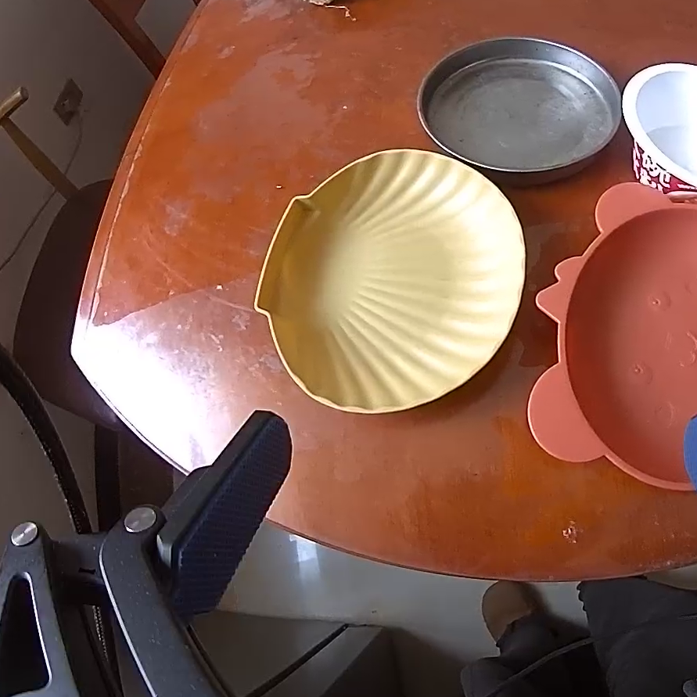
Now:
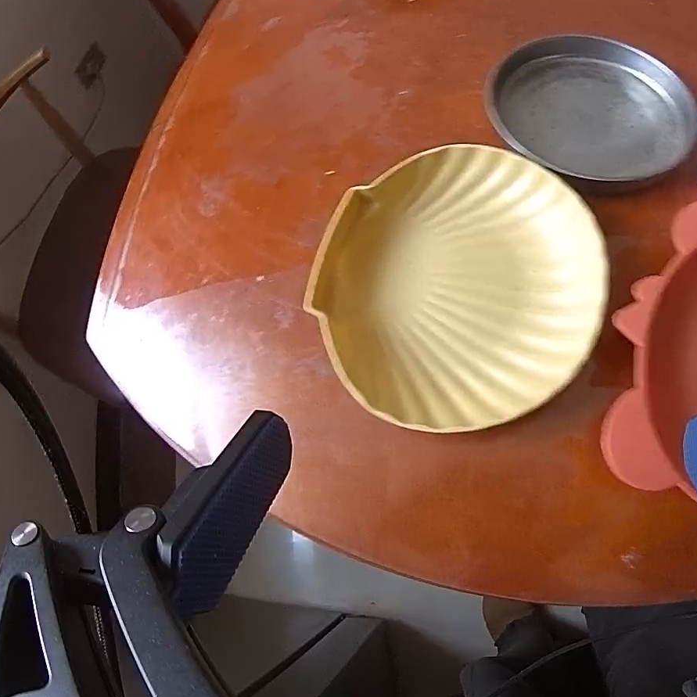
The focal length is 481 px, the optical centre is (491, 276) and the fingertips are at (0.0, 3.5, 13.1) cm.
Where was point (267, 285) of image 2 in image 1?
[224, 293]
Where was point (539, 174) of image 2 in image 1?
[464, 172]
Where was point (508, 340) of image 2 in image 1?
[437, 327]
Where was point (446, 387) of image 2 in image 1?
[381, 372]
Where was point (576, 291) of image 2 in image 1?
[499, 277]
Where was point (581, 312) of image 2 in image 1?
[503, 296]
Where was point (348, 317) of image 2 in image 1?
[293, 316]
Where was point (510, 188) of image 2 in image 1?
[437, 187]
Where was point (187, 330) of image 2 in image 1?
[157, 338]
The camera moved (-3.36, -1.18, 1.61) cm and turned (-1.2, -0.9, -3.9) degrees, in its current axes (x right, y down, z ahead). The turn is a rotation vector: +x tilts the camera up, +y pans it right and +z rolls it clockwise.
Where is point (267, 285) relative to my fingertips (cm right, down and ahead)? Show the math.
Match in image 1: (224, 293)
Lens distortion: too large to triangulate
Depth by eye ≈ 25.4 cm
Right of the camera ≈ -12.8 cm
Down from the camera ≈ 0.5 cm
From the fingertips = (right, down, depth) − fingertips = (-12.8, 0.5, 25.4) − (0.0, 3.5, 13.1) = (-12.8, -3.0, 12.3) cm
Between the fingers? no
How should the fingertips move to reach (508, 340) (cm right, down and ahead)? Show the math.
Match in image 1: (437, 327)
Lens distortion: small
With the camera's turn undone = (437, 327) rotated by (1.2, 0.9, 3.9) degrees = (442, 313)
Disparity in x = 442 − 508 = -66 px
Pixels from centre = 442 − 491 = -49 px
Depth = (focal length × move right − pixels from centre × move ahead) ÷ disparity = (481 × (-3.36) − (-49) × 1.61) ÷ (-66) = (-1616.16 − (-78.89)) ÷ (-66) = -1537.27 ÷ (-66) = 23.3 cm
Right of the camera = (x − centre x) × depth ÷ focal length = (508 − 491) × 23.3 ÷ 481 = 0.8 cm
Down from the camera = (y − centre y) × depth ÷ focal length = (340 − 276) × 23.3 ÷ 481 = 3.1 cm
From the fingertips = (right, down, depth) − fingertips = (0.8, 3.1, 23.3) − (0.0, 3.5, 13.1) = (0.8, -0.4, 10.2) cm
Between the fingers? no
